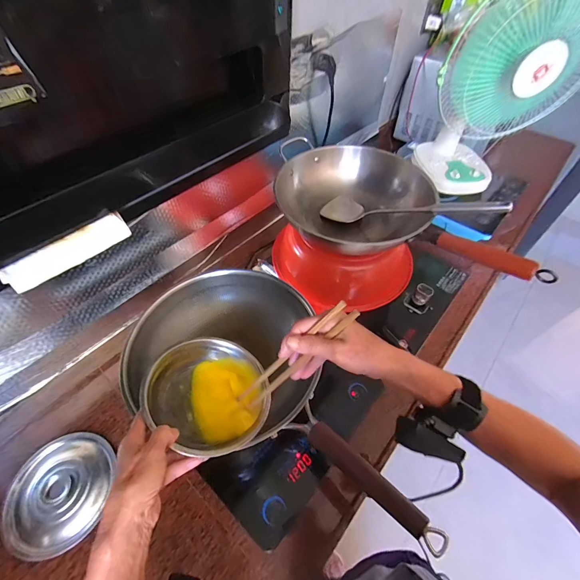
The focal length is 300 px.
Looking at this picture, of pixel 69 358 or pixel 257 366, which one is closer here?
pixel 257 366

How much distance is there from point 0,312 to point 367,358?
0.808 metres

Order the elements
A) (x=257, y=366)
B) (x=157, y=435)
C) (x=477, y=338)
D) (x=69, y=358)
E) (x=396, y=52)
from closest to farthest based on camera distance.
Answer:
(x=157, y=435), (x=257, y=366), (x=69, y=358), (x=396, y=52), (x=477, y=338)

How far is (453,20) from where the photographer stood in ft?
3.328

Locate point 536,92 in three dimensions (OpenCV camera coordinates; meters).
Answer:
(0.553, -0.444, 0.676)

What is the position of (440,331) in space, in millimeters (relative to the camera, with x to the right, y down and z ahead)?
(343, 94, 689)

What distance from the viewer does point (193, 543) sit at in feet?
1.496

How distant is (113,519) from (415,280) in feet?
3.731

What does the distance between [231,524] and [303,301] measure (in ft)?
1.231

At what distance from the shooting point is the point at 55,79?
0.649m

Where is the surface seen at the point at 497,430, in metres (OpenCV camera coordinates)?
(0.205, 0.139, 0.298)

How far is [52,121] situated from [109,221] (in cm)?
41.4

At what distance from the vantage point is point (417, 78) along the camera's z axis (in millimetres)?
1017

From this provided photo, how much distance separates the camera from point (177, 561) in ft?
1.458

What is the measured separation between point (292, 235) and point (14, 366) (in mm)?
598

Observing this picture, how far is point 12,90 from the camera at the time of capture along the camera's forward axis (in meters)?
0.322

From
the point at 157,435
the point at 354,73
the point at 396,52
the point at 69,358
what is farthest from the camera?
the point at 354,73

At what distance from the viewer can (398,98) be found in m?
1.126

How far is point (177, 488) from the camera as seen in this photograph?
0.499 meters

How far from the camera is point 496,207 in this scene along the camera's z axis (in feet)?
1.690

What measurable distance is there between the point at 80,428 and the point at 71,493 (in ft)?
0.334

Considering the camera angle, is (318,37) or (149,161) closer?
(318,37)

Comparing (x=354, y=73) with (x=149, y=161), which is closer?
(x=149, y=161)
